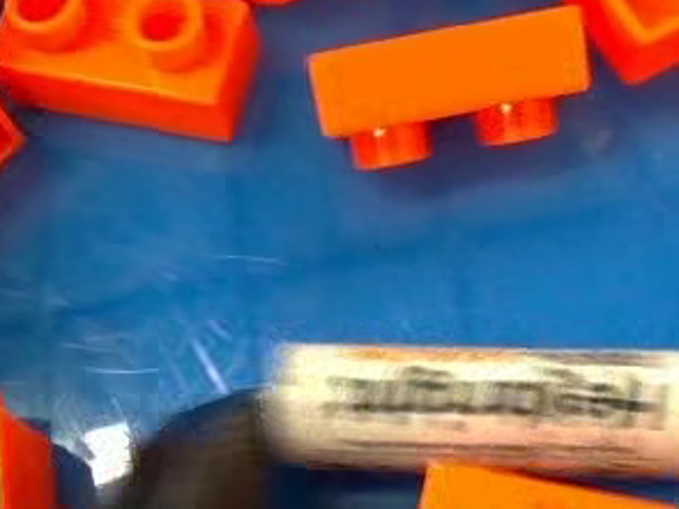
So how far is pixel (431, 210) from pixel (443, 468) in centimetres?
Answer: 4.1
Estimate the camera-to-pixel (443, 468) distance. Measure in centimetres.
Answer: 8.8
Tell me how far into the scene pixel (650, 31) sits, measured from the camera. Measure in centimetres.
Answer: 11.4
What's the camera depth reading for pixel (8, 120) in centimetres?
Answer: 12.6
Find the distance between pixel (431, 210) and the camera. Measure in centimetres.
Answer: 11.9
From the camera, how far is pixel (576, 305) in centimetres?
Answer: 11.2
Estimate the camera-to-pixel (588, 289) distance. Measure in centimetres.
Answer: 11.2
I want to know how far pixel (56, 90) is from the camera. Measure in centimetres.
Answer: 12.4
